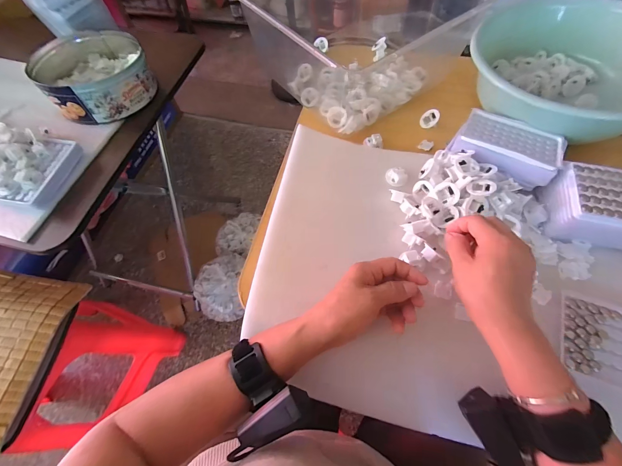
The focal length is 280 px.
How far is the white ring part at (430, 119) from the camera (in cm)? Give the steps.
Edges: (420, 118), (439, 118)
True span ≈ 3.3 cm
Span in pixels = 439 - 420 = 19 px
Distance from the camera = focal length × true span / span in pixels = 280 × 3.3 / 19 = 48.6 cm
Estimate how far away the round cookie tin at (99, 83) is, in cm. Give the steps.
Edges: (27, 76), (153, 76)
True span ≈ 24.0 cm
Span in pixels = 153 - 27 = 126 px
Distance from the camera = focal length × true span / span in pixels = 280 × 24.0 / 126 = 53.3 cm
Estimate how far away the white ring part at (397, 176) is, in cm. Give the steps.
Edges: (384, 177), (407, 177)
True span ≈ 3.4 cm
Span in pixels = 407 - 384 = 23 px
Distance from the camera = focal length × true span / span in pixels = 280 × 3.4 / 23 = 41.4 cm
